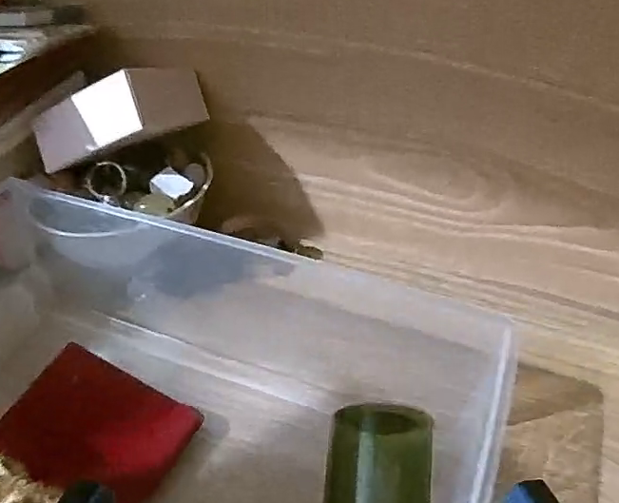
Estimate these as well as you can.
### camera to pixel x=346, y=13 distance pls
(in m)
It's 0.289m away.

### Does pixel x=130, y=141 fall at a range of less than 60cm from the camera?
Yes.

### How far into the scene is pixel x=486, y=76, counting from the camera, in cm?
Its depth is about 28.4cm.

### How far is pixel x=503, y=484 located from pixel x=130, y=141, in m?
Around 0.250m.

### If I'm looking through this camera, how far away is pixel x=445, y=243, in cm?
Around 34.7cm.

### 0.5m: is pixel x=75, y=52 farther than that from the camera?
No.

